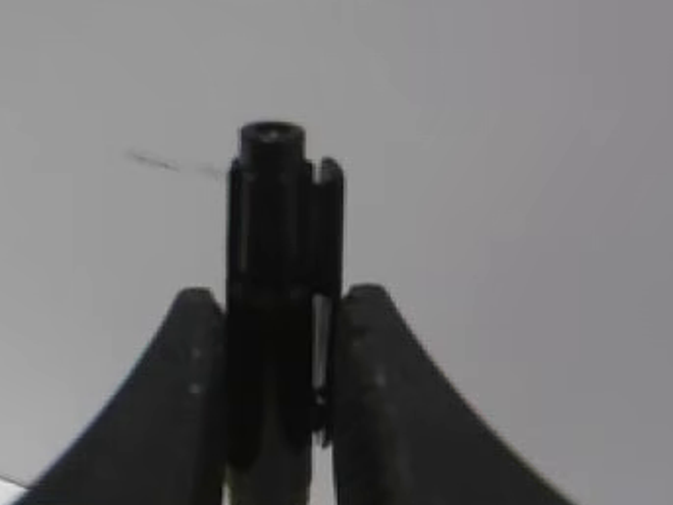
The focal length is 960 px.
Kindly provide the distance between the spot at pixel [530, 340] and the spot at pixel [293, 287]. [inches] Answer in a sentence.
As the crow flies, the spot at pixel [530, 340] to the spot at pixel [293, 287] is 9.1 inches.
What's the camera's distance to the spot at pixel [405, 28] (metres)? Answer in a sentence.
From the lens, the spot at pixel [405, 28] is about 0.292 metres away.
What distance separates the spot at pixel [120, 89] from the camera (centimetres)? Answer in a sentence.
The estimated depth of the spot at pixel [120, 89] from the camera is 32.3 centimetres.
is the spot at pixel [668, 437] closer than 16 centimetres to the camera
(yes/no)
No
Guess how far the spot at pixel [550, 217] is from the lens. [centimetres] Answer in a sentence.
The depth of the spot at pixel [550, 217] is 30.7 centimetres.
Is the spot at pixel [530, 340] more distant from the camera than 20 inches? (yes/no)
No
